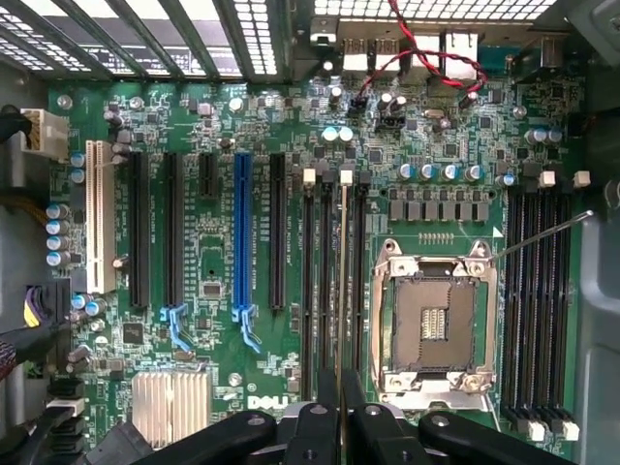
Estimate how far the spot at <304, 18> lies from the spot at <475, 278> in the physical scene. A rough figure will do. I get 7 inches.
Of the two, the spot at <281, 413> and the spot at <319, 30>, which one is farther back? The spot at <281, 413>, I'd say.
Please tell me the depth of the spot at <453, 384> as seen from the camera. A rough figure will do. Maybe 9 inches.
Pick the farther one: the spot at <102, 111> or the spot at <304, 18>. the spot at <102, 111>
